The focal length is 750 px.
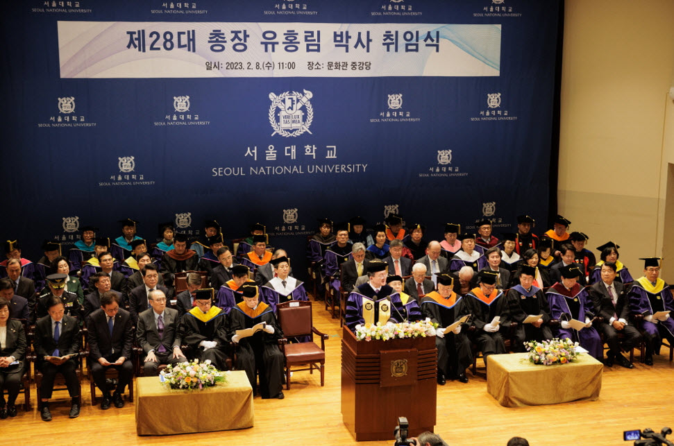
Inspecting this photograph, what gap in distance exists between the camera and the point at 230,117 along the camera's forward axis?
12250mm

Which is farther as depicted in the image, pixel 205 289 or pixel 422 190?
pixel 422 190

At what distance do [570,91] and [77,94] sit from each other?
8.36 metres

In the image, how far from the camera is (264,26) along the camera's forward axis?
12.1 m

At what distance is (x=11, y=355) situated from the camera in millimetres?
7844

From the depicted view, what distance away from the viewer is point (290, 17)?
480 inches

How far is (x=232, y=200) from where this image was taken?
12.5m

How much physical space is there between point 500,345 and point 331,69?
5.68 meters

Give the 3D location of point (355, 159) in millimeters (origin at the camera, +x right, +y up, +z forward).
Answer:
(321, 1080, 12805)

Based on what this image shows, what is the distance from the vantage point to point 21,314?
8.81 metres

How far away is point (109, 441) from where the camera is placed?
7.20 metres

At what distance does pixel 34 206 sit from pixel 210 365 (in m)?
5.87

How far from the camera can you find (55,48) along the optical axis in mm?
11477

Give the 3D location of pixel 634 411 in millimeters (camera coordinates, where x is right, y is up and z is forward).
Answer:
(3190, -2027, 8039)

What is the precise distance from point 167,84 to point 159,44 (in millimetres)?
646

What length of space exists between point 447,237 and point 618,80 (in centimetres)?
427

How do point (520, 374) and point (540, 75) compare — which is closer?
point (520, 374)

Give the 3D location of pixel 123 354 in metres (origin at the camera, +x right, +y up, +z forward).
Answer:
(-2.31, -1.43, 8.12)

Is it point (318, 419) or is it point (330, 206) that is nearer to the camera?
point (318, 419)

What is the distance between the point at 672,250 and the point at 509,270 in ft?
12.3

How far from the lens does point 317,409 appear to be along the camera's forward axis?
8055 mm
